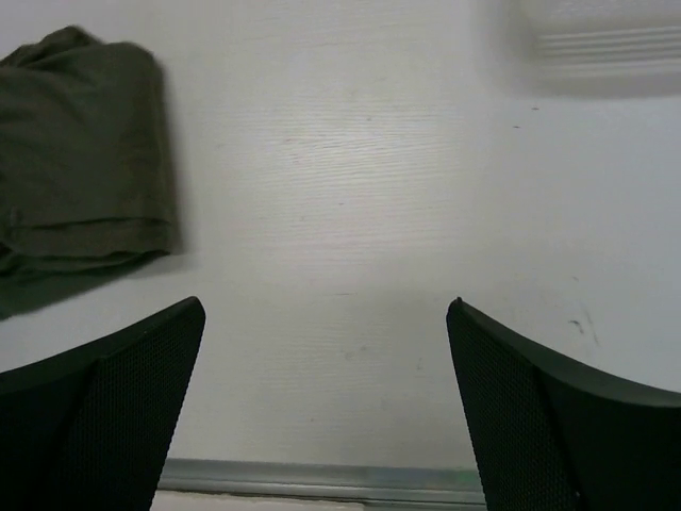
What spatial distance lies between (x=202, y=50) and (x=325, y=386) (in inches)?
13.05

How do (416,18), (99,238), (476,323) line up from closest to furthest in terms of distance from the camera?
(476,323) → (99,238) → (416,18)

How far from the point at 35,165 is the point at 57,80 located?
0.074 m

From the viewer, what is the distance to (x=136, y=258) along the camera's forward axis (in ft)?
1.297

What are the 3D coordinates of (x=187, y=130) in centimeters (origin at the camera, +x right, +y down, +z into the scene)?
(-14.2, -12.4, 39.0)

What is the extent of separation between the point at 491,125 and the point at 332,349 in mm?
240

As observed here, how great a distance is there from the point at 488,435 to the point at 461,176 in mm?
287

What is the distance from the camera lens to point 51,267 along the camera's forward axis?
0.380 meters

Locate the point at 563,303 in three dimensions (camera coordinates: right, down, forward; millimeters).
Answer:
(190, 35, 351)

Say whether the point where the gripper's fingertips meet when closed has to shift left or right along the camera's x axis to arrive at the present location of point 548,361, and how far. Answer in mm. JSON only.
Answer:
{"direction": "right", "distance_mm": 52}

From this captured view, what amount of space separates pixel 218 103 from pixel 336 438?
325mm

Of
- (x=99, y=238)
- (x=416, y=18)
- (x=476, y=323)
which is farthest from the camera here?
(x=416, y=18)

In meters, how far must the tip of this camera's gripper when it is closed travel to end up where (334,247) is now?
0.227

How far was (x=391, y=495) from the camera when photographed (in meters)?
0.370

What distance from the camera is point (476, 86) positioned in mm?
360

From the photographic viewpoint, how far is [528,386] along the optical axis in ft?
0.285

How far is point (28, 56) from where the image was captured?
0.369 metres

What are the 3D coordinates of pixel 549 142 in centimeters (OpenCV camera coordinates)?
(17.9, -10.2, 35.3)

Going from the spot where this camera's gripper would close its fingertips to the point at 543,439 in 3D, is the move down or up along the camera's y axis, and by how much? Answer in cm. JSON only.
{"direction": "down", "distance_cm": 1.8}

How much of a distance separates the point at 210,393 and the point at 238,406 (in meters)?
0.030

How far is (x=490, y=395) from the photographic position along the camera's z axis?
0.358 ft

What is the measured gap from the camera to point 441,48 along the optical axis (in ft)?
1.194

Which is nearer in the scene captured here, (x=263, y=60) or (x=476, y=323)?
(x=476, y=323)

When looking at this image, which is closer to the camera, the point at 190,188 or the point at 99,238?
the point at 99,238

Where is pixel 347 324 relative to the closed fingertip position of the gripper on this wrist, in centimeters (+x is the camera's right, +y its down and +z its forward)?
(1.3, 3.8, 22.4)

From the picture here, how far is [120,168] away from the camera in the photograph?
0.332 m

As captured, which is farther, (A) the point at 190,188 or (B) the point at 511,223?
(A) the point at 190,188
